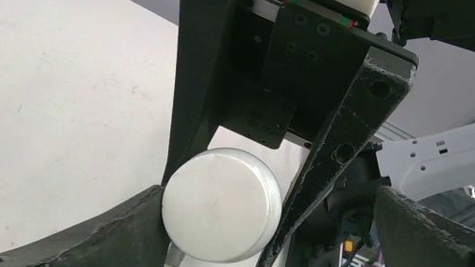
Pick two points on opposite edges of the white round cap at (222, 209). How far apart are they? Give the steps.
True size: about 4.1 cm
Edges: (222, 148), (222, 262)
Apparent size = 262 - 148 = 114 px
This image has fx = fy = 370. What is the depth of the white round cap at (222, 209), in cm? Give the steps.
Depth = focal length * true size / apparent size = 370 * 4.1 / 114 = 13.3 cm
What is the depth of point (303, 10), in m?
0.146
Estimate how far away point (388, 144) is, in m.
0.401
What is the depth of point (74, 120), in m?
0.429
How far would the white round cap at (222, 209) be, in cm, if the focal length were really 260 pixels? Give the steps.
Depth = focal length * true size / apparent size = 260 * 4.1 / 114 = 9.4 cm
